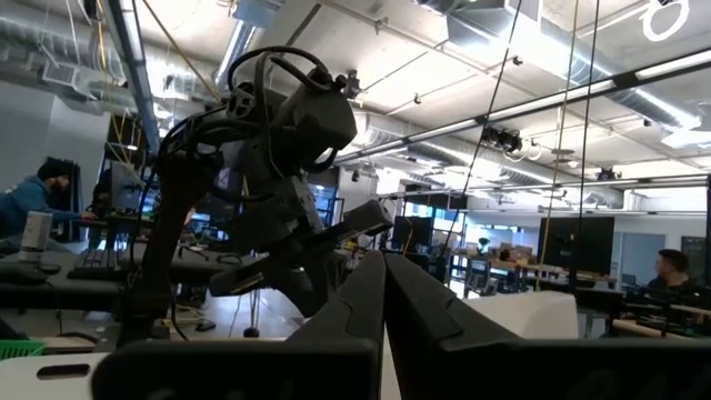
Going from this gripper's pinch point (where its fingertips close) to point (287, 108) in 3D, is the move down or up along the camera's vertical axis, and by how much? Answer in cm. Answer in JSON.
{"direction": "up", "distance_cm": 10.4}

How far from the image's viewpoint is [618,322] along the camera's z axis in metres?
2.410

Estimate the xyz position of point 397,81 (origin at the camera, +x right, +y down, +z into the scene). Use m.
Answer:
(0.477, -1.291, 3.839)

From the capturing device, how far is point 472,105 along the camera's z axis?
13.251ft

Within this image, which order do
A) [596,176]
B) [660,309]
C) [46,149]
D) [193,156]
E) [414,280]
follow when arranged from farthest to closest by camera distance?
[596,176] > [46,149] > [660,309] > [193,156] > [414,280]

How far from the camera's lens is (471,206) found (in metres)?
5.059

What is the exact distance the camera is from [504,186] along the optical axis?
4.967 metres

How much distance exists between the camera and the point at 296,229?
33.2cm

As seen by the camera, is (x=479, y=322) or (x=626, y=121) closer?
(x=479, y=322)

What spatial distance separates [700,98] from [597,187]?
2.159 m

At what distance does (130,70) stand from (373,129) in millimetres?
2746

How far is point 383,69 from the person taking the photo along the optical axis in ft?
11.928

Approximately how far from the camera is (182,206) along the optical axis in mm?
591

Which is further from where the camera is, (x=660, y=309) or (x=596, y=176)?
(x=596, y=176)

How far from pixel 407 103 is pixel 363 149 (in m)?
1.022

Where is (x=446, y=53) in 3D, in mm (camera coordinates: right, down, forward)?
(836, -1329, 3204)

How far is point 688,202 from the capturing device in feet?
14.809

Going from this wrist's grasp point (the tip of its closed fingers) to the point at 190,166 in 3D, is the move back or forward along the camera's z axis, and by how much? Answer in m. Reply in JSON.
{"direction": "forward", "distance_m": 0.454}

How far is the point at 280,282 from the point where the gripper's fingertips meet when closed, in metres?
0.240

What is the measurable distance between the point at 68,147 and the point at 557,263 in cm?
566.2

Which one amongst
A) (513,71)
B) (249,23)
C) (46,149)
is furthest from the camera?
(46,149)

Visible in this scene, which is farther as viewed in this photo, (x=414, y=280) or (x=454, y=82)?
(x=454, y=82)

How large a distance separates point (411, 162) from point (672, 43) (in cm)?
314.8

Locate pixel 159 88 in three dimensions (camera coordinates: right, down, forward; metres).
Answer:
(-2.281, -1.350, 4.224)

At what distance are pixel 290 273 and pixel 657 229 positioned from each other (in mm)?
5871

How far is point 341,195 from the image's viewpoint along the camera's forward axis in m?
5.290

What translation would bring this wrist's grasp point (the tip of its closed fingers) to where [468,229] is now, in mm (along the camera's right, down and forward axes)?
(1590, 353, 4864)
